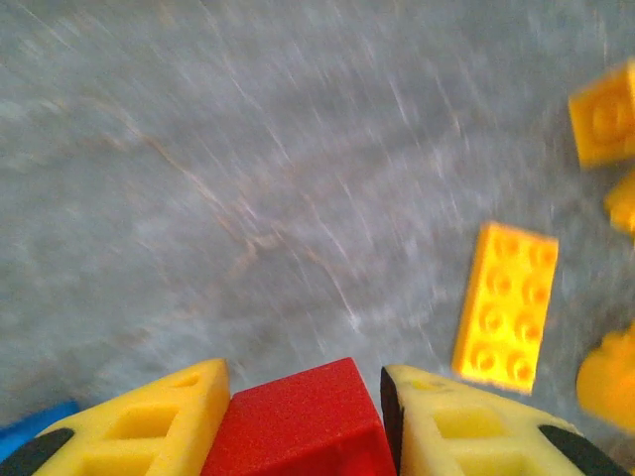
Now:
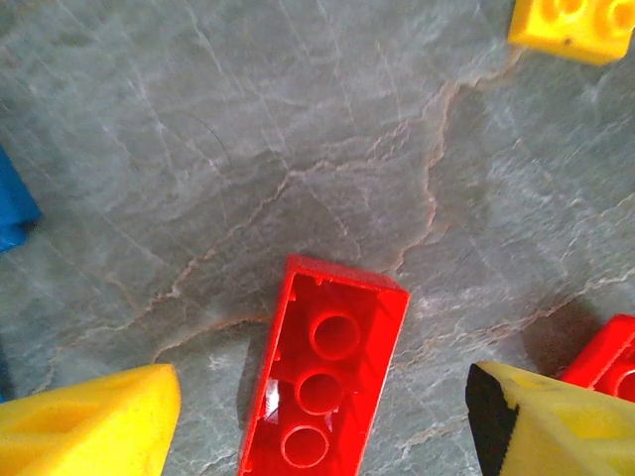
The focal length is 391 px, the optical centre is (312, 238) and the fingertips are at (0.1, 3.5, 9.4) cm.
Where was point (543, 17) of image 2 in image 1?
[472, 364]
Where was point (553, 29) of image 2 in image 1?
[479, 373]
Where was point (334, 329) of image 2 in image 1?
out of view
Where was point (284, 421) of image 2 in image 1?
out of view
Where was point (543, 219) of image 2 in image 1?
out of view
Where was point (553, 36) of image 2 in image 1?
[479, 377]
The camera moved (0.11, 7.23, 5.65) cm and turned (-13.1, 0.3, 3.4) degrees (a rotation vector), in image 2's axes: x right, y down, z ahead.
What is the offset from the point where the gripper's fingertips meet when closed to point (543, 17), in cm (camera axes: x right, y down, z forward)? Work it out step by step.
In image 1: (472, 364)
Lens distortion: small
With the camera's turn undone = (472, 364) rotated by (13.1, -0.3, -3.4) degrees = (467, 261)
Shift in y = 261 − 17 = 244 px
Pixels from centre = 261 − 238 = 23 px
Depth = (focal length × move down − pixels from centre × move ahead) ÷ shift = (391 × 7.23 − 23 × 5.65) ÷ 244 = (2826.93 − 129.95) ÷ 244 = 2696.98 ÷ 244 = 11.1 cm
Right of the camera = (x − centre x) × depth ÷ focal length = (543 − 312) × 11.1 ÷ 391 = 6.6 cm
Down from the camera = (y − centre y) × depth ÷ focal length = (17 − 238) × 11.1 ÷ 391 = -6.3 cm
Offset = (right, down, depth) − fingertips = (6.6, -6.3, 11.1) − (0.1, 3.5, 9.4) = (6.5, -9.8, 1.7) cm
Would the fingertips close on that exact spot? no
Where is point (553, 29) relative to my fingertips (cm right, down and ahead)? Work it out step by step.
In image 1: (479, 373)
Lens distortion: small
With the camera's turn undone = (479, 373) rotated by (13.1, -0.3, -3.4) degrees = (474, 269)
Shift in y = 269 − 29 = 240 px
Pixels from centre = 269 − 238 = 31 px
Depth = (focal length × move down − pixels from centre × move ahead) ÷ shift = (391 × 7.23 − 31 × 5.65) ÷ 240 = (2826.93 − 175.15) ÷ 240 = 2651.78 ÷ 240 = 11.0 cm
Right of the camera = (x − centre x) × depth ÷ focal length = (553 − 312) × 11.0 ÷ 391 = 6.8 cm
Down from the camera = (y − centre y) × depth ÷ focal length = (29 − 238) × 11.0 ÷ 391 = -5.9 cm
Offset = (right, down, depth) − fingertips = (6.8, -5.9, 11.0) − (0.1, 3.5, 9.4) = (6.7, -9.4, 1.6) cm
Would the fingertips close on that exact spot? no
